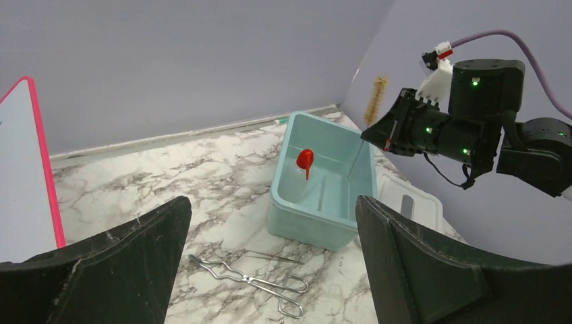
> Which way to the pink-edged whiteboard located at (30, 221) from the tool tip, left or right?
left
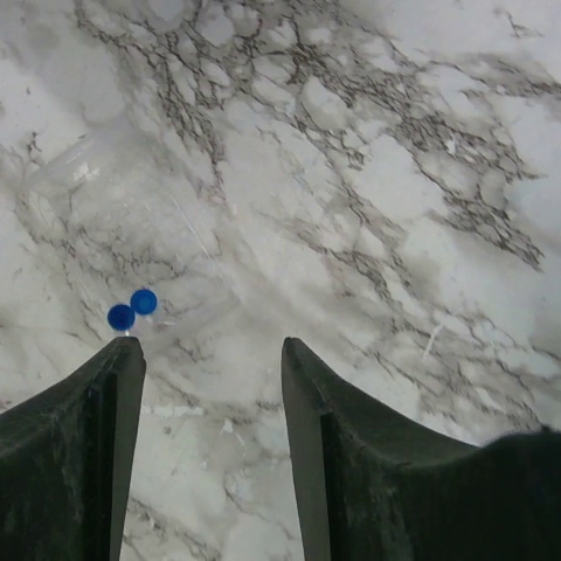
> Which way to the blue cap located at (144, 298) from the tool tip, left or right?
left
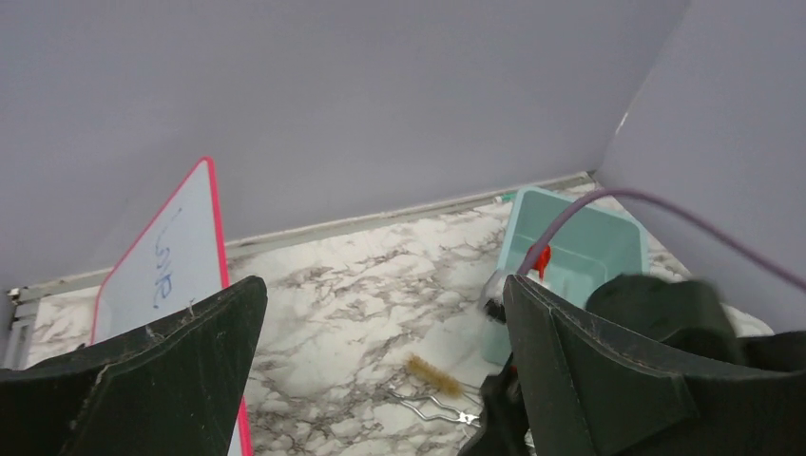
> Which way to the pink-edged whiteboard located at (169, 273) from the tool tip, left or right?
left
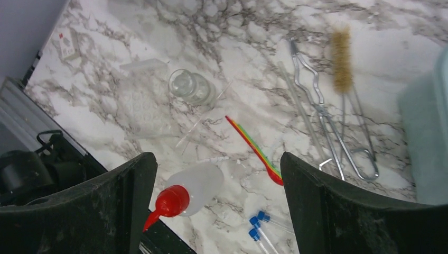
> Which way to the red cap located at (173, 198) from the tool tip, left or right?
left
